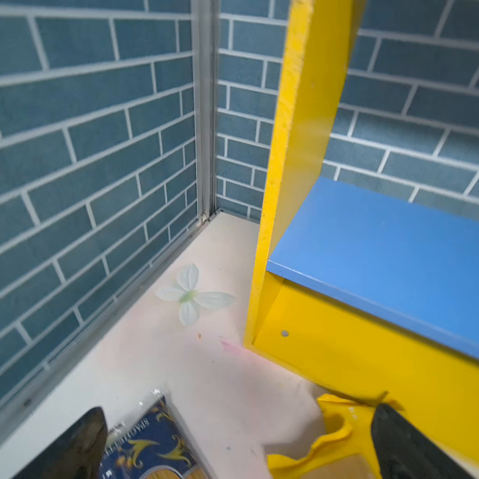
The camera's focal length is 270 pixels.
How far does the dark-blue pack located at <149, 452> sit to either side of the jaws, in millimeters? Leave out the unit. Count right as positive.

-75

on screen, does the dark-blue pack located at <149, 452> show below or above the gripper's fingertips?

below

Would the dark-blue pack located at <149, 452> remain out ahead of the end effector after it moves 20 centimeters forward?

no

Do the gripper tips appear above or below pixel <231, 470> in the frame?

above

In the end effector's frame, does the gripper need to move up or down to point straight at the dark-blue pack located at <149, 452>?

down

